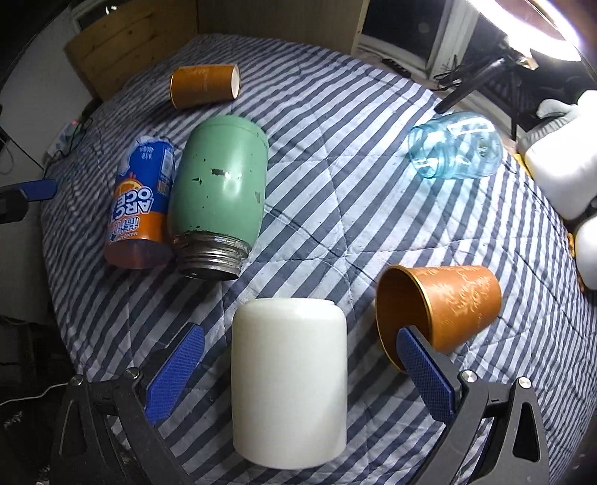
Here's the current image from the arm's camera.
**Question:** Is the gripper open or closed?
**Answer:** The gripper is open.

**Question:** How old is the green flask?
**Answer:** Can't tell from the photo.

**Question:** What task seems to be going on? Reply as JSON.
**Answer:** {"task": "picking up or sorting cups and bottles on a striped cloth"}

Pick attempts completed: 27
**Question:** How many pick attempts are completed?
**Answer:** 27 pick attempts.

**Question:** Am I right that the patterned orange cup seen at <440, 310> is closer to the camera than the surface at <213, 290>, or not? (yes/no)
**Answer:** yes

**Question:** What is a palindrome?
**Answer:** A palindrome is a word or phrase that reads the same forwards and backwards.

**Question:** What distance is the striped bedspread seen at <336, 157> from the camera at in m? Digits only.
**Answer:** 0.21

